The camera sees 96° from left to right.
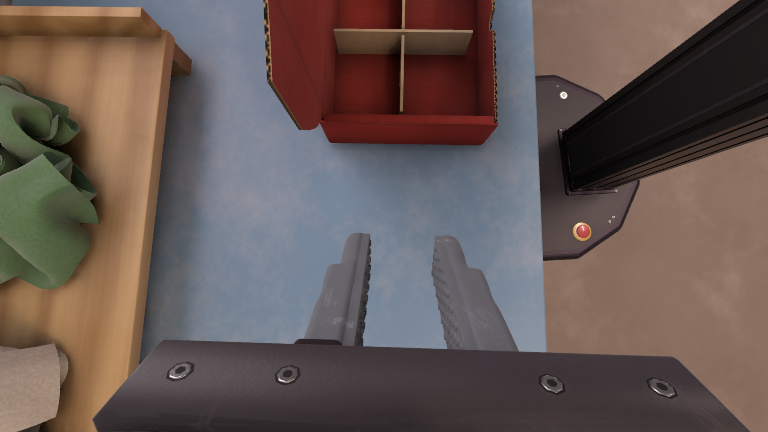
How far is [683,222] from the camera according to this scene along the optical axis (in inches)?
45.55

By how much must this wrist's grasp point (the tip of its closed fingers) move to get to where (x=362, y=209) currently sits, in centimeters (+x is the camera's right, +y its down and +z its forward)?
(-3.2, -2.5, 22.0)

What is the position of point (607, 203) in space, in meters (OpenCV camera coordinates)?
(0.582, -0.033, 0.905)

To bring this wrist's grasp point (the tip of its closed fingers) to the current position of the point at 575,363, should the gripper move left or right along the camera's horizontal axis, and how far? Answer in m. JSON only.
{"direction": "right", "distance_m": 0.031}

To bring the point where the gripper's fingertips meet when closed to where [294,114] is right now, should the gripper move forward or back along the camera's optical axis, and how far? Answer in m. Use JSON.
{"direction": "forward", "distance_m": 0.072}

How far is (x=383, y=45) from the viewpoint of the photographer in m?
0.388

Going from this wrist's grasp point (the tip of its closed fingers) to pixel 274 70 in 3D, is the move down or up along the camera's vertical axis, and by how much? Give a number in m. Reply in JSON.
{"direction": "up", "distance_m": 0.098}

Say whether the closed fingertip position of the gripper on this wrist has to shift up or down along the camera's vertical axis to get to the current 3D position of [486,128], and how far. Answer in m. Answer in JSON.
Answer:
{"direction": "up", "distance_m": 0.103}

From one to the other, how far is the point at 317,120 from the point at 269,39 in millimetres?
125

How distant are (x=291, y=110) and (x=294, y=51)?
41 millimetres

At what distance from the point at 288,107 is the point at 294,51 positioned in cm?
4.2

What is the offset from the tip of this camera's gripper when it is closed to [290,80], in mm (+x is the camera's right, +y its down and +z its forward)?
(-68, -105, 61)

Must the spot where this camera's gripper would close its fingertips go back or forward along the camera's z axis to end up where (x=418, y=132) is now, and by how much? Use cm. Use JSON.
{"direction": "forward", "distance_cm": 19.1}

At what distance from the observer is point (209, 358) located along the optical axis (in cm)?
7.0

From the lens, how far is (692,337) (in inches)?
43.57

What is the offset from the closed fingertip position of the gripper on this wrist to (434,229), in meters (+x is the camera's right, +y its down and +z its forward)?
(0.047, -0.003, 0.216)

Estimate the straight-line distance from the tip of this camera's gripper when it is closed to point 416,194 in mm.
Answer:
227

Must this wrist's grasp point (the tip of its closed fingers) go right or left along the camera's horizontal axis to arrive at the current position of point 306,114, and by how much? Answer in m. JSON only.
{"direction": "left", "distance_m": 0.068}

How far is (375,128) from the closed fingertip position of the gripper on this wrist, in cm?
21.1

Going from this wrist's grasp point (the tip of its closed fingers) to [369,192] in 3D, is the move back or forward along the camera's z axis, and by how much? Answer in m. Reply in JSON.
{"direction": "forward", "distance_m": 0.222}
